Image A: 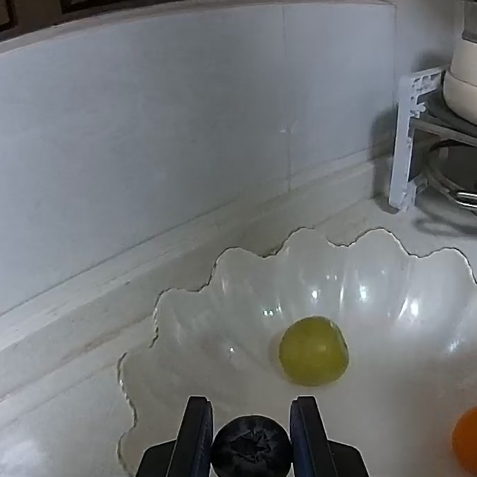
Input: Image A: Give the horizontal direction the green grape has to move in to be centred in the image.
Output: Left
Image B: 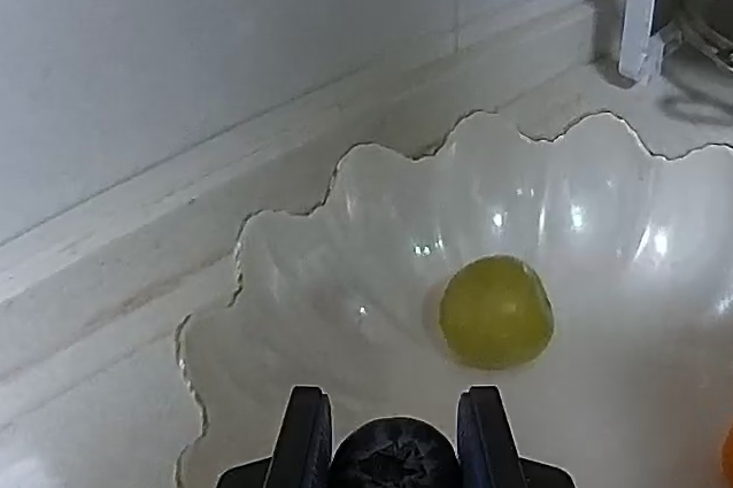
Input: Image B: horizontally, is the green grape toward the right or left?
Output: Right
